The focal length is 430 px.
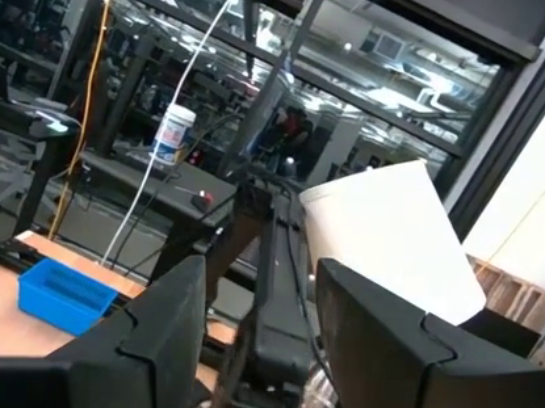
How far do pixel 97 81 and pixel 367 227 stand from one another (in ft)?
8.338

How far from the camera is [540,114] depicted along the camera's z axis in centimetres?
69.3

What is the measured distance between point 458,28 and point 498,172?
322.9cm

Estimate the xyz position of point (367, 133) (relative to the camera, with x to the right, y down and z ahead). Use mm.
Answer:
(802, -616, 3810)

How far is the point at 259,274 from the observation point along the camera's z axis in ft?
1.619

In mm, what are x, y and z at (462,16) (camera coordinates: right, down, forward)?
(1436, -1435, 3416)

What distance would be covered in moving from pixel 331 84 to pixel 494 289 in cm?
213.8

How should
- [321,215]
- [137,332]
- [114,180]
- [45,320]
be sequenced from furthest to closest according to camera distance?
[114,180] → [45,320] → [321,215] → [137,332]

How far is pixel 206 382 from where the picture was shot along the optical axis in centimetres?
77.4

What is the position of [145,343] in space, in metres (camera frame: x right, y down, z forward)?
(-0.019, 0.021, 0.061)

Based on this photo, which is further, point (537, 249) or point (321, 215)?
point (537, 249)

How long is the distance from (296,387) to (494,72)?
4.085 m

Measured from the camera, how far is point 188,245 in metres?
1.201

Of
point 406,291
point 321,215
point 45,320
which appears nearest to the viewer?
point 406,291

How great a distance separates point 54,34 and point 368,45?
2712 mm

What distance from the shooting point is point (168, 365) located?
6.5cm

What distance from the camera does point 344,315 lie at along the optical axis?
89 mm

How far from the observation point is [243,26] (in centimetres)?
357.4

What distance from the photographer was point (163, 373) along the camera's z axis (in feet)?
0.205

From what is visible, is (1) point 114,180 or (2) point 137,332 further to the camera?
(1) point 114,180

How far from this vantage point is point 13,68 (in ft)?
11.224

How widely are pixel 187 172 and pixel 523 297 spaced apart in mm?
3212

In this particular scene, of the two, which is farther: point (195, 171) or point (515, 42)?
point (515, 42)
